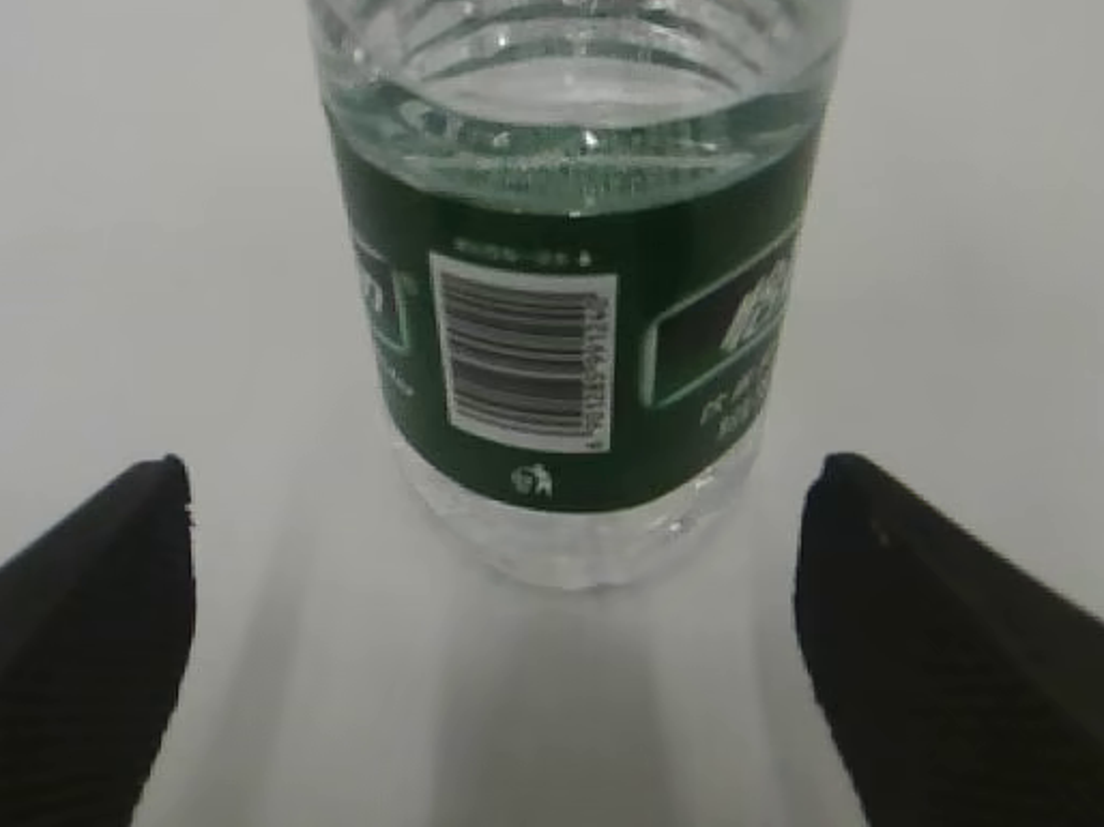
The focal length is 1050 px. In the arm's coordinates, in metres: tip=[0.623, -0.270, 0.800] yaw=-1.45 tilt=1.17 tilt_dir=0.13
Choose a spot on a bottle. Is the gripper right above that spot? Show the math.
Bottle: pixel (583, 224)
Going straight down, the gripper lands at: (491, 647)
Offset right in the picture ≈ 0.011 m
Offset up in the picture ≈ 0.013 m
Picture right, in the arm's axes = (cos(yaw), sin(yaw)) = (cos(-1.45), sin(-1.45)) = (0.121, -0.993)
Picture up, in the arm's axes = (-sin(yaw), cos(yaw)) = (0.993, 0.121)
Move = offset right × picture right + offset up × picture up = 0.011 × (0.121, -0.993) + 0.013 × (0.993, 0.121) = (0.014, -0.009) m
Target = tip + move = (0.623, -0.270) + (0.014, -0.009) = (0.637, -0.279) m
Length of the move = √(0.014² + (-0.009)²) = 0.017 m
Lined up (within 0.02 m)? 0.017 < 0.02, so yes
